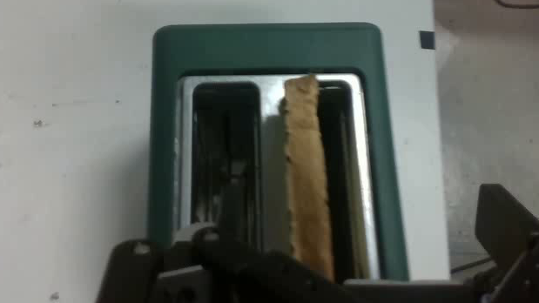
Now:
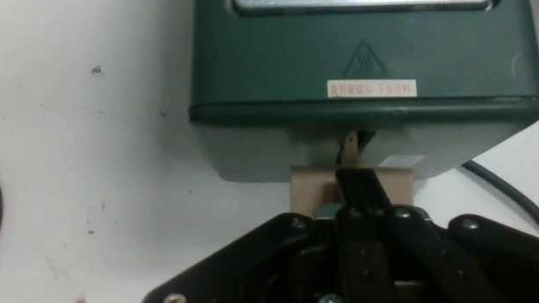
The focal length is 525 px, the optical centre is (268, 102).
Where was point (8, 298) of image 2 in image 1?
out of view
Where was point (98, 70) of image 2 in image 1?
[56, 295]
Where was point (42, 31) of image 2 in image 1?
[4, 256]
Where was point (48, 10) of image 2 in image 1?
[10, 234]
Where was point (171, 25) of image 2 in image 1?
hidden
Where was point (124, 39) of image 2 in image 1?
[82, 262]
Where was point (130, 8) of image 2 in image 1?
[88, 229]
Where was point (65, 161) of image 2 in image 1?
out of view
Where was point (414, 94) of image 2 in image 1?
out of view
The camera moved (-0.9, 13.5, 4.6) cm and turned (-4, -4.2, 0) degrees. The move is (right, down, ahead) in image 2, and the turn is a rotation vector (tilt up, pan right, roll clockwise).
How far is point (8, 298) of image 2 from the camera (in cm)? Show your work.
Same point in image 1: out of view, so can't triangulate
Depth by eye ≈ 31.9 cm
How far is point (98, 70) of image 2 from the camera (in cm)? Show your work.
Same point in image 1: (56, 295)
Lens distortion: small
Without the rotation = (56, 295) rotated by (4, 4.2, 0) degrees = (104, 250)
Disparity in y = 250 - 70 = 180 px
Pixels from centre = 250 - 102 = 148 px
Depth = (focal length × move down - pixels from centre × move ahead) / disparity = (525 × 13.5 - 148 × 4.6) / 180 = (7087.5 - 680.8) / 180 = 6406.7 / 180 = 35.6 cm
